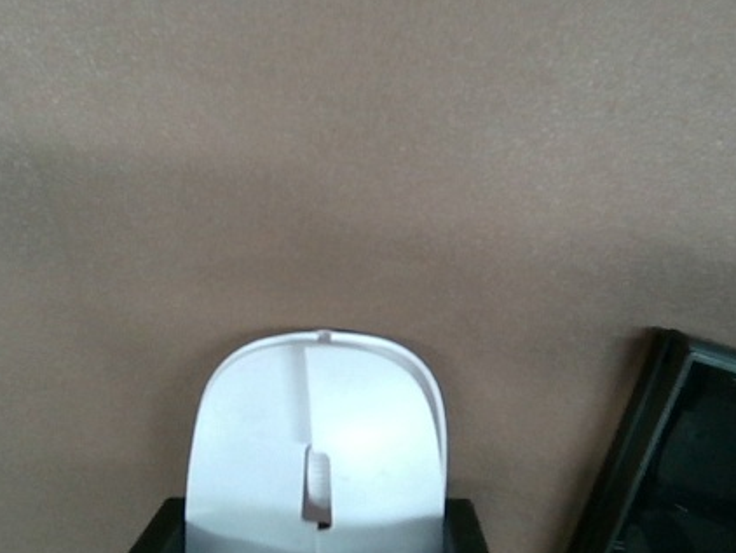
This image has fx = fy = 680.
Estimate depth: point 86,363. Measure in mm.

151 mm

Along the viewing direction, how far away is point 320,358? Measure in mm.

139 mm

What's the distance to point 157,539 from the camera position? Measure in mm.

136 mm

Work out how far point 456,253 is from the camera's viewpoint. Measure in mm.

150 mm

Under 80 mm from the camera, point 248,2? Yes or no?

no

